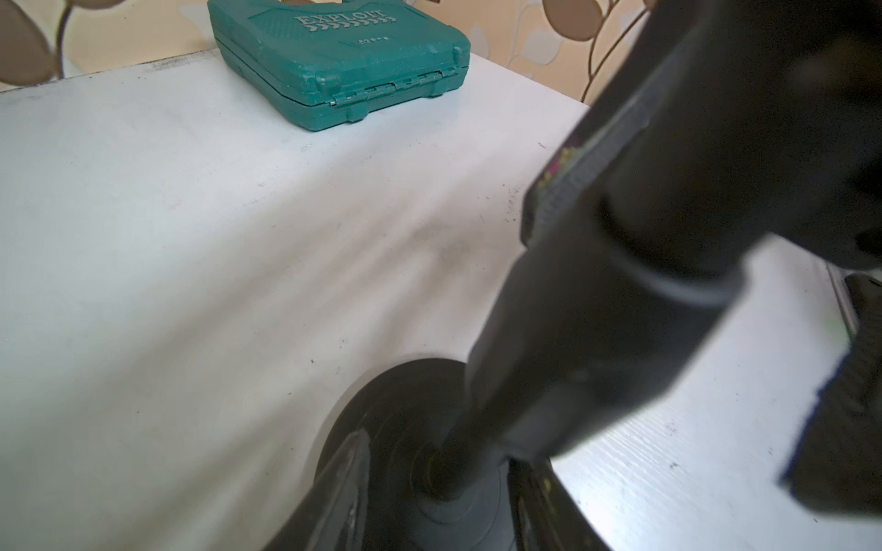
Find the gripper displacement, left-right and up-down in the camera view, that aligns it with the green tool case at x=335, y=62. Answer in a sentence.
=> To point right at the green tool case, I need to shift 9.5cm to the left and 12.4cm up.
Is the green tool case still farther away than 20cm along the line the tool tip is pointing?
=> Yes.
